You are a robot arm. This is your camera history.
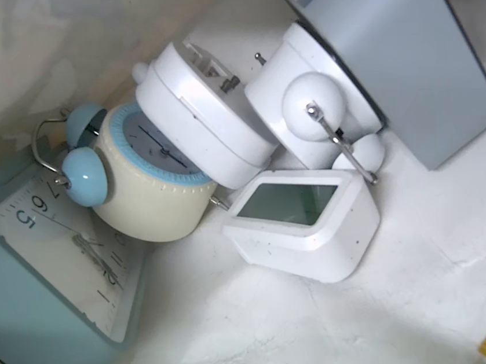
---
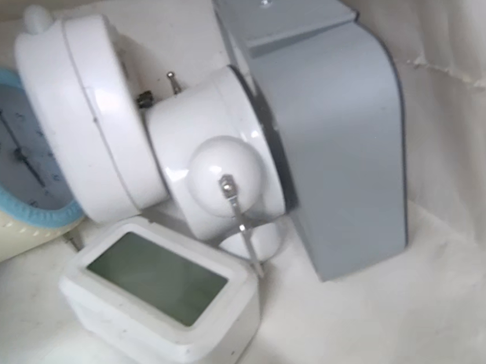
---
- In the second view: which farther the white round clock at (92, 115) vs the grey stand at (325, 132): The white round clock.
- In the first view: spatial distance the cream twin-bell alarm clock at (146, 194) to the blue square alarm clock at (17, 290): 8.3 centimetres.
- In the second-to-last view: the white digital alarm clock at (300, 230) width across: 5.6 centimetres.
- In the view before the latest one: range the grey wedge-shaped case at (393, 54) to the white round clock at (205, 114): 10.9 centimetres.
